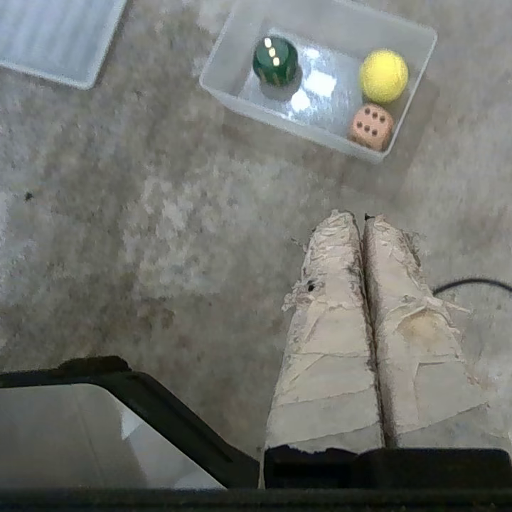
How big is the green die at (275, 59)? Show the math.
True size ~ 5.9 cm
Edges: (271, 83), (280, 38)
Apparent size = sqrt((280 - 271)**2 + (83 - 38)**2) = 46 px
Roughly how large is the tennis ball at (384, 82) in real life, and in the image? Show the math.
True size ~ 6.7 cm
Edges: (384, 49), (384, 102)
Apparent size = 102 - 49 = 53 px
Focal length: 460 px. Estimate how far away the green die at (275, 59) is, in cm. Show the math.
Distance from the camera = focal length * true size / apparent size = 460 * 5.9 / 46 = 59.0 cm
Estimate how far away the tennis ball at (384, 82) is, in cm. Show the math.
Distance from the camera = focal length * true size / apparent size = 460 * 6.7 / 53 = 58.2 cm
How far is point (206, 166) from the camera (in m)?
0.66
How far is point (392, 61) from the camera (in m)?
0.59
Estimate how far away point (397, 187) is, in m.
0.63
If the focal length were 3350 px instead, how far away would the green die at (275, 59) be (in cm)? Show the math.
Distance from the camera = focal length * true size / apparent size = 3350 * 5.9 / 46 = 429.7 cm
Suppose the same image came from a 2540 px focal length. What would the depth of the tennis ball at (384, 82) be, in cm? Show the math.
Distance from the camera = focal length * true size / apparent size = 2540 * 6.7 / 53 = 321.1 cm
